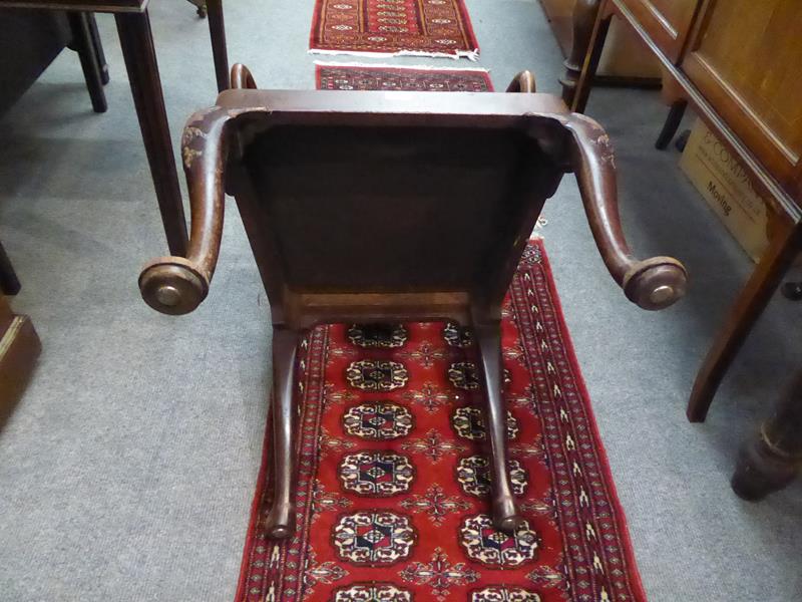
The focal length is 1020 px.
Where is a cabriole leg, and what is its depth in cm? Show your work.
Position in the image: (282, 434)
Edges: (282, 537), (284, 328)
Apparent size = √((284 - 282)² + (537 - 328)²) = 209 px
Real size ≈ 34.3 cm
Depth = focal length × real size / apparent size = 1020 × 34.3 / 209 = 167.4 cm
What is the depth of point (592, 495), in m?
1.737
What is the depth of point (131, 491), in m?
1.702
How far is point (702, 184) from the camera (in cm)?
245.5
